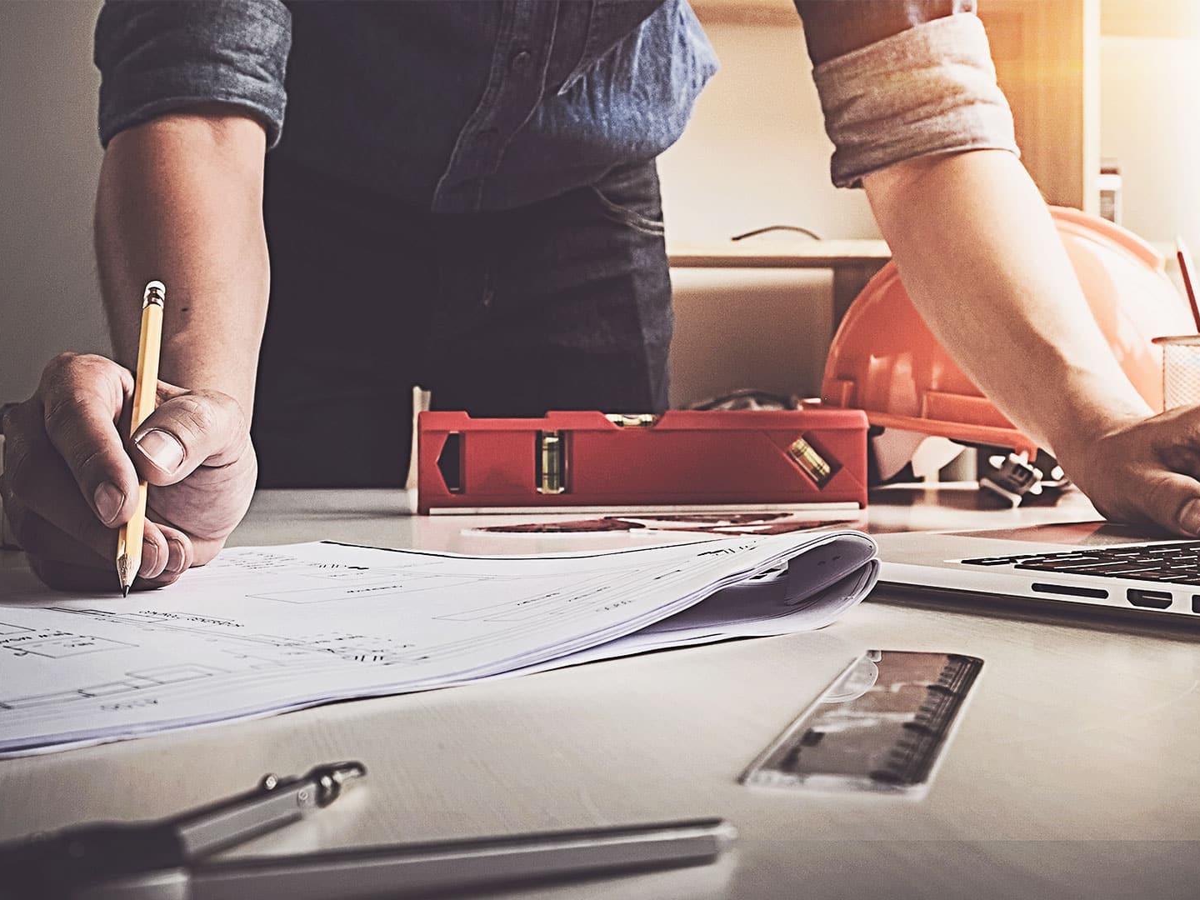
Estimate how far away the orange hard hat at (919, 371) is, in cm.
110.7
